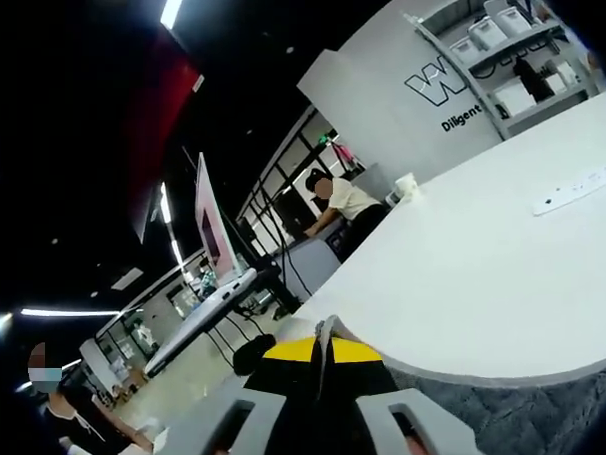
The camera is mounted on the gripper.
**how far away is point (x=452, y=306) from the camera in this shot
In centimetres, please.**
Point (x=452, y=306) sits about 14.8 cm away.

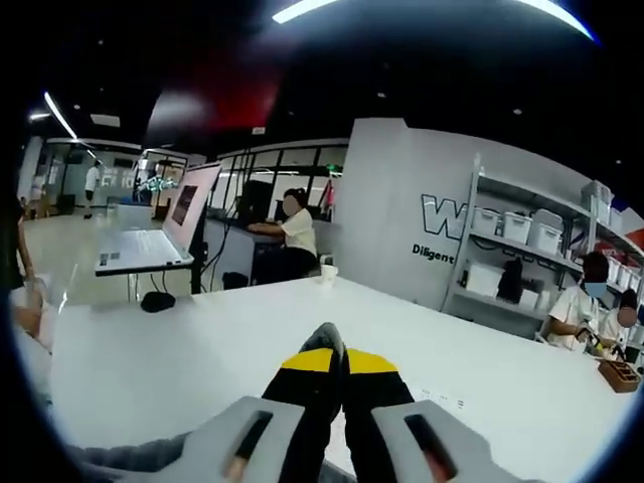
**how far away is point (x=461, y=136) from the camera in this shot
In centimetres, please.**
Point (x=461, y=136) sits about 208.4 cm away.

